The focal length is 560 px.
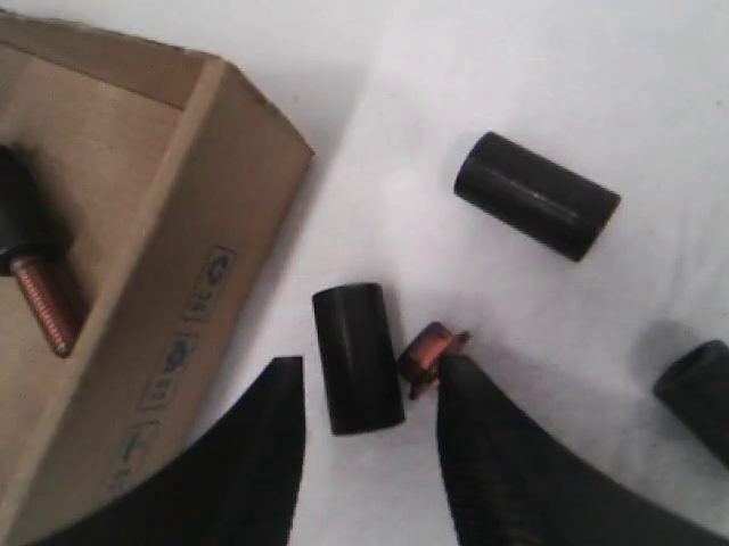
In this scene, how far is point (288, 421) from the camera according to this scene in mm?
99

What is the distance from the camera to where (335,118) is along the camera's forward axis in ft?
0.48

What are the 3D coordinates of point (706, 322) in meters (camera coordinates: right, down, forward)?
(0.073, 0.016, 0.121)

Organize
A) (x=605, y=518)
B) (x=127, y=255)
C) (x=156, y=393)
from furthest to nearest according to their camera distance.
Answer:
(x=156, y=393), (x=127, y=255), (x=605, y=518)

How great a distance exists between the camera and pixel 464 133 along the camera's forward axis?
0.14 meters

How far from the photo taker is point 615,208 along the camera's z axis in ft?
0.40

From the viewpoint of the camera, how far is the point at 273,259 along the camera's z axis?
0.14 meters

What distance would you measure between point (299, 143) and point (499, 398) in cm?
7.7

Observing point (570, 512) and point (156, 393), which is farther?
point (156, 393)

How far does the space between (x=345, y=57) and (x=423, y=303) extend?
0.07m

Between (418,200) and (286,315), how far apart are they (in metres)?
0.04

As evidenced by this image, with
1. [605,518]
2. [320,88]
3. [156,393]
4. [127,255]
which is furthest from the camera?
[320,88]

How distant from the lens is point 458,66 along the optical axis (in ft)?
0.47

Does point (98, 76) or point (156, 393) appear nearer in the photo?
point (156, 393)

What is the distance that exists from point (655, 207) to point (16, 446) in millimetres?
172

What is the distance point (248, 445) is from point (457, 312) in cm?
6.5

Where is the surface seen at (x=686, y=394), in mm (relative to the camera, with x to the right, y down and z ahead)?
(62, 28, 109)

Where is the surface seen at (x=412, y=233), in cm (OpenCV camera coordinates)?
(1.2, -0.4, 13.8)

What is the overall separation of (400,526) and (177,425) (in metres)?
0.06

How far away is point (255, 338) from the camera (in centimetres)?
14.3

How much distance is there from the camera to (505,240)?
13.3 cm

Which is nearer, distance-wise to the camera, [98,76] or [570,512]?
[570,512]

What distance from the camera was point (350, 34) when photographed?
0.495 ft
